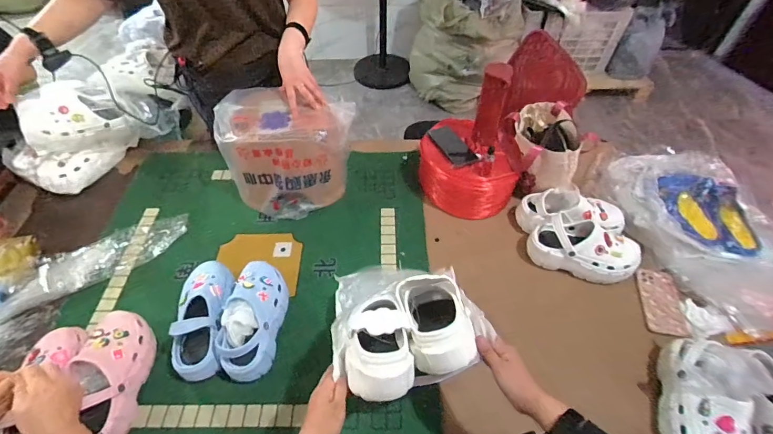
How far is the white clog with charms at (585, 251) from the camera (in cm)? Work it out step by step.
Opposite edges: (528, 234), (639, 266)
Real span across the line of sight: about 27.9 cm
Span in pixels = sqrt((639 - 528)^2 + (266 - 234)^2) = 116 px
Focal length: about 390 px
Depth = focal length * real span / span in pixels = 390 * 27.9 / 116 = 93.8 cm
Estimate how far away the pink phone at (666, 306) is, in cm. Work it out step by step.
Opposite edges: (652, 269), (670, 335)
Real span across the line of sight: about 16.1 cm
Span in pixels = sqrt((670 - 652)^2 + (335 - 269)^2) = 68 px
Depth = focal length * real span / span in pixels = 390 * 16.1 / 68 = 92.3 cm
